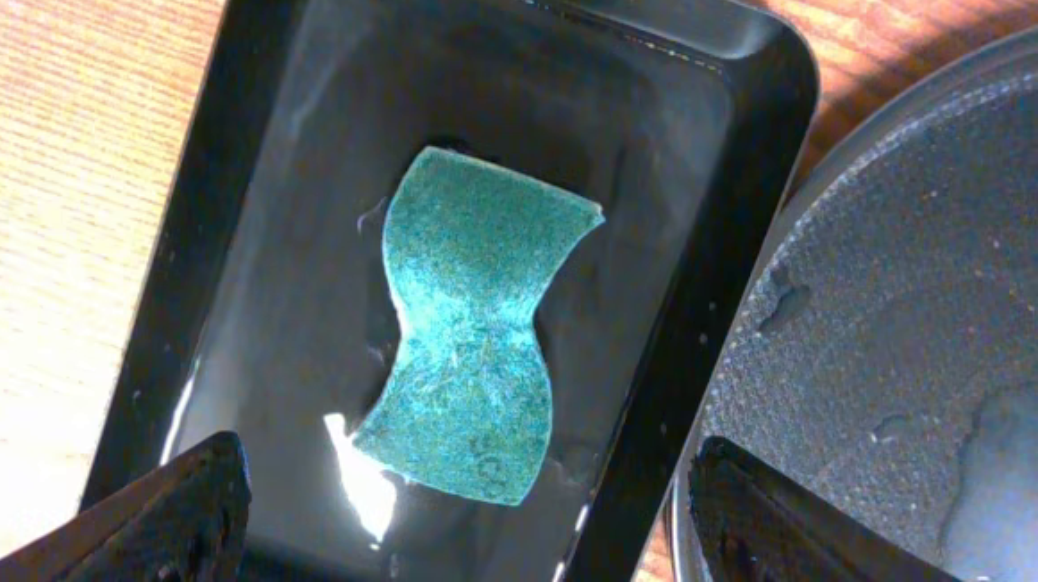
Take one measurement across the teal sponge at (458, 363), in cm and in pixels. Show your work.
True size ≈ 11.6 cm
Opposite edges: (429, 484), (506, 170)
Size in the image = √((506 − 429)² + (484 − 170)²) = 323 px
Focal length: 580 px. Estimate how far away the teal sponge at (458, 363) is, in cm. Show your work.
Distance from the camera = focal length × true size ÷ size in the image = 580 × 11.6 ÷ 323 = 20.8 cm
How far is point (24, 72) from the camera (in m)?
0.220
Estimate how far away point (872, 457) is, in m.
0.236
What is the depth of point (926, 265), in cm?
23.1
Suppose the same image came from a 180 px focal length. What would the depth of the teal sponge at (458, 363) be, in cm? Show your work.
Distance from the camera = focal length × true size ÷ size in the image = 180 × 11.6 ÷ 323 = 6.5 cm
